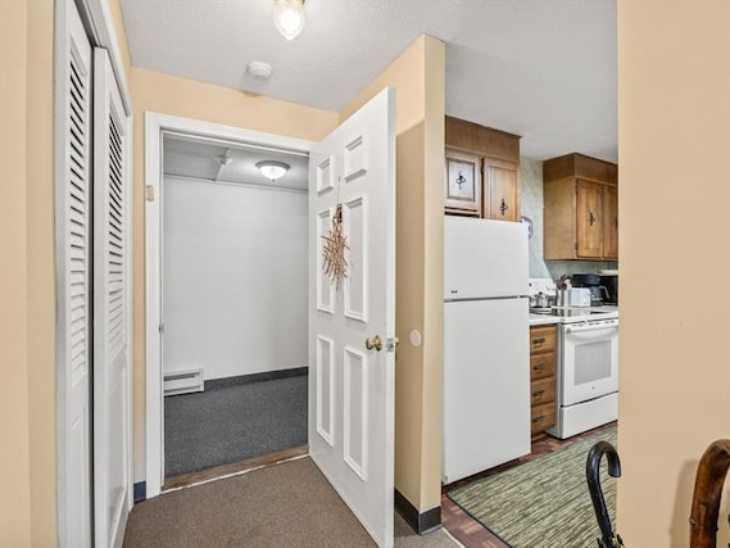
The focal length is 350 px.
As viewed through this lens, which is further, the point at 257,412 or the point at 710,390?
the point at 257,412

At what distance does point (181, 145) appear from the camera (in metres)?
2.75

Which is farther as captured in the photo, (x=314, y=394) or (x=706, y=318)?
(x=314, y=394)

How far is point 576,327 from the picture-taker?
2643mm

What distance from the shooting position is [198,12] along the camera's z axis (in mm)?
1460

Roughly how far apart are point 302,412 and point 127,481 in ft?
4.94

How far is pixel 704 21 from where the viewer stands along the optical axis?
67 centimetres

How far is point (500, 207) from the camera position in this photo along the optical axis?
9.17 feet

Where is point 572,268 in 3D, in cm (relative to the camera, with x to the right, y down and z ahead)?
(226, -6, 391)

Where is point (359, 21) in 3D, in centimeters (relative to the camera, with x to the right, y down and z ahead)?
(-2, -108, 152)

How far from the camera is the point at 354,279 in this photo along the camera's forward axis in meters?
1.71

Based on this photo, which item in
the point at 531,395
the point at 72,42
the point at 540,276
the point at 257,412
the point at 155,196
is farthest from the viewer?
the point at 540,276

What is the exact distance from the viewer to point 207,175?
3508mm

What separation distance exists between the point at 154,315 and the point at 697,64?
221 cm

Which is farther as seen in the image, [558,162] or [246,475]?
[558,162]

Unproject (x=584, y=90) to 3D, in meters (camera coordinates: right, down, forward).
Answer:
(1.33, -1.11, 2.18)

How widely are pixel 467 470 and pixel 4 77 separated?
7.65ft

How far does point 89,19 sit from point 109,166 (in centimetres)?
44

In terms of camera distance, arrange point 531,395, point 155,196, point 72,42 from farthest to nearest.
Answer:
point 531,395 → point 155,196 → point 72,42

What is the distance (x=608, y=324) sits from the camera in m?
2.87

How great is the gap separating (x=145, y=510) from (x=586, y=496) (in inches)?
89.8

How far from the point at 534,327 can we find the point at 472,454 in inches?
39.2

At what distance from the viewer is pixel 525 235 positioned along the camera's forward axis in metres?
2.27
